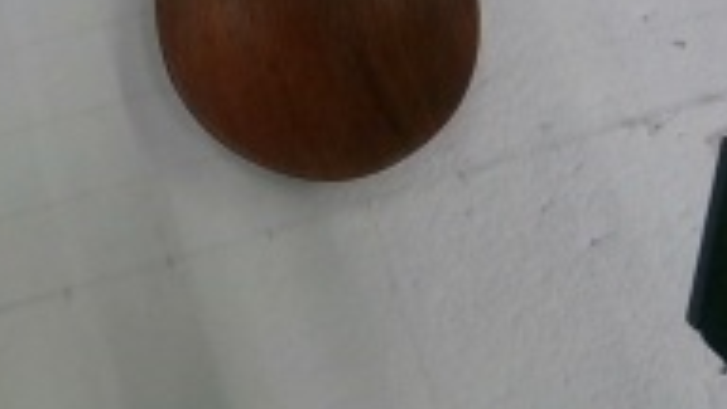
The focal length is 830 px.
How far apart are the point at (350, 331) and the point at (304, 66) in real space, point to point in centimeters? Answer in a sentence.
That's roughly 6.0 cm.
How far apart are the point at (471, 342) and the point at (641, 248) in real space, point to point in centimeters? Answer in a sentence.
That's roughly 4.6 cm.
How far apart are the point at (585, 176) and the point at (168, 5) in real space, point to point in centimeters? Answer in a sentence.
That's roughly 10.5 cm.
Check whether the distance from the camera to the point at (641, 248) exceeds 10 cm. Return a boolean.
true
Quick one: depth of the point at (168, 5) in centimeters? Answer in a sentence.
The point at (168, 5) sits about 17.9 cm away.
